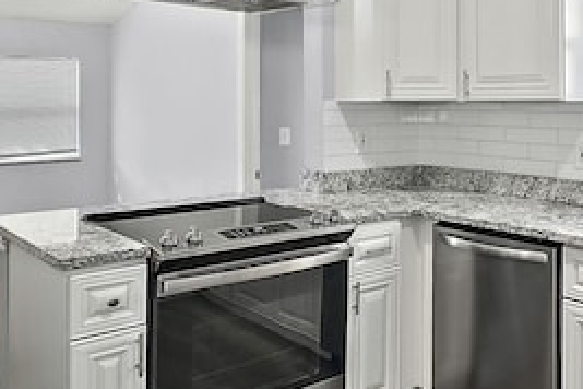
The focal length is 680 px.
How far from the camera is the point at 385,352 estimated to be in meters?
2.92

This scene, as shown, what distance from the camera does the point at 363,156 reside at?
139 inches

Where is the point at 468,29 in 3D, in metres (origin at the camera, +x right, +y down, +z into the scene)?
(0.81, -0.75, 2.96)

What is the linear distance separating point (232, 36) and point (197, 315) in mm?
2689

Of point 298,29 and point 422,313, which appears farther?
point 298,29

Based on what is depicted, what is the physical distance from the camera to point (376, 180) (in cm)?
357

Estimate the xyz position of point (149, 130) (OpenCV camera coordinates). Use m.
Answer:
(-1.12, -0.55, 5.76)

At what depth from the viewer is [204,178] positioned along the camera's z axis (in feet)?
17.0

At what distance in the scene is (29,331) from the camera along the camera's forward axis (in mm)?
2424

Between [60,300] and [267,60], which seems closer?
[60,300]

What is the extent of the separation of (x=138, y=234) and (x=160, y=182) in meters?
3.34

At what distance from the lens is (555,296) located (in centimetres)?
236

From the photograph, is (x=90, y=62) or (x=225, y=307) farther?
(x=90, y=62)

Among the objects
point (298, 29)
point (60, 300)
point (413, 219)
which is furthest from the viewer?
point (298, 29)

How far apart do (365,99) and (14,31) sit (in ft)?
12.3

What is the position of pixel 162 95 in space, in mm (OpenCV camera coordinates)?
(-984, -802, 5533)

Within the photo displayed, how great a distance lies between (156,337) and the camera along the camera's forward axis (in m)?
2.30

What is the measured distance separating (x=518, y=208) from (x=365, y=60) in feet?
3.25

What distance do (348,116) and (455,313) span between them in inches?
45.8

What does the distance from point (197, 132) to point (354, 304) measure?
8.97 ft

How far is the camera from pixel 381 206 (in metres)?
2.92

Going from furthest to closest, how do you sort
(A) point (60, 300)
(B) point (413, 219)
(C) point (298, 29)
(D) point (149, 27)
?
1. (D) point (149, 27)
2. (C) point (298, 29)
3. (B) point (413, 219)
4. (A) point (60, 300)

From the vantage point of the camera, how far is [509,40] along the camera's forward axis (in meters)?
2.78
